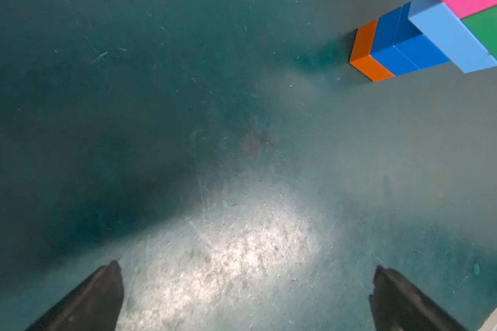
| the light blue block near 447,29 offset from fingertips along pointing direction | 9.1 cm. |
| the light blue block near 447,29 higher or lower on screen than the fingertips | Higher. |
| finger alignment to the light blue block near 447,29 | 10.8 cm to the right; 7.2 cm up. |
